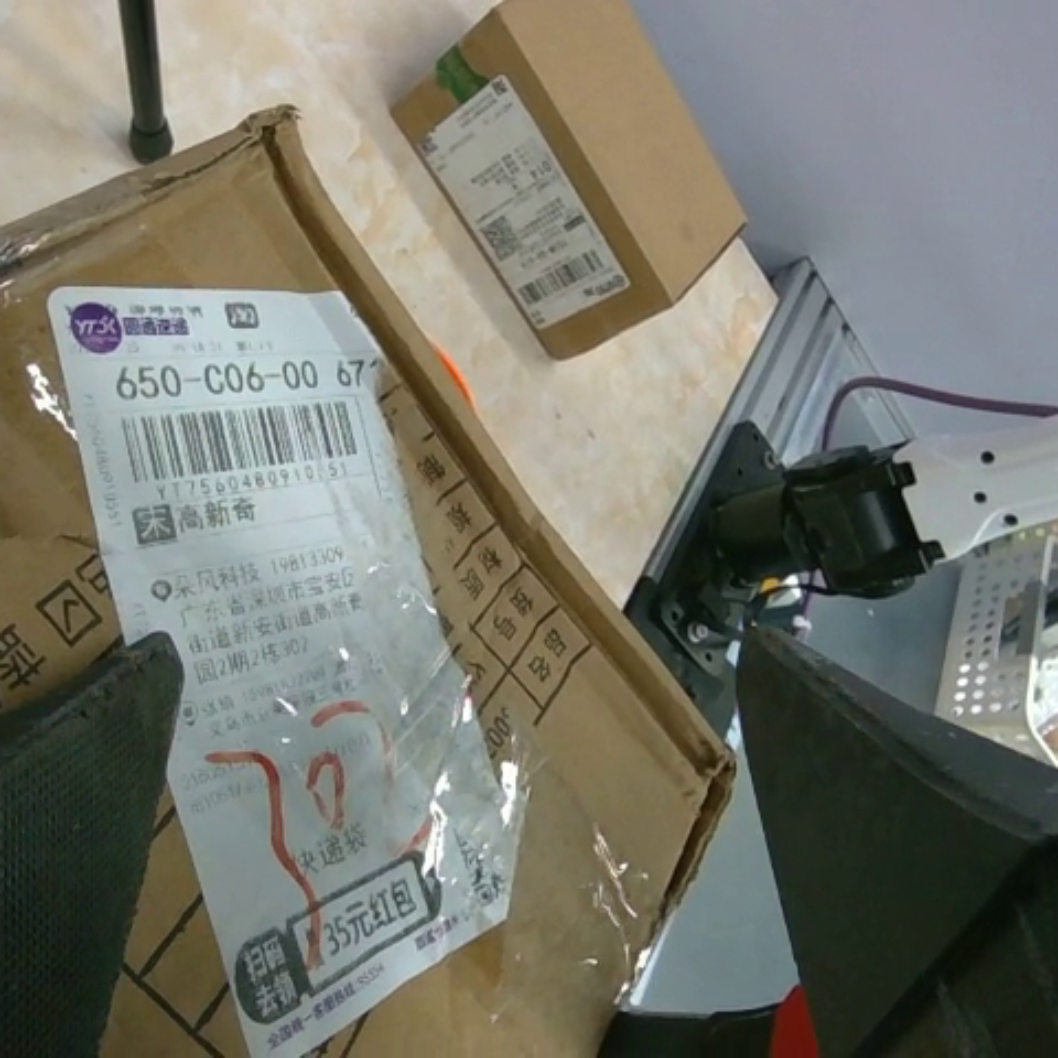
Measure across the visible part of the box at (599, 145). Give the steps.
Physical size ≈ 14.4 cm
Edge pixels: (472, 229), (678, 94)
Apparent size = √((678 − 472)² + (229 − 94)²) = 246 px
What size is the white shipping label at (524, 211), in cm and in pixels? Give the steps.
Physical size ≈ 12.9 cm
Edge pixels: (459, 108), (586, 307)
Apparent size = √((586 − 459)² + (307 − 108)²) = 236 px
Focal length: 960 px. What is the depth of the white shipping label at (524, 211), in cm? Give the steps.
Depth = focal length × physical size / apparent size = 960 × 12.9 / 236 = 52.5 cm
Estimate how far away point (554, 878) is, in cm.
19.3
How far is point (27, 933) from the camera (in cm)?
9.6
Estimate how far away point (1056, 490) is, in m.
0.481
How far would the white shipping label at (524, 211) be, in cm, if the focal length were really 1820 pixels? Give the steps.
Depth = focal length × physical size / apparent size = 1820 × 12.9 / 236 = 99.5 cm
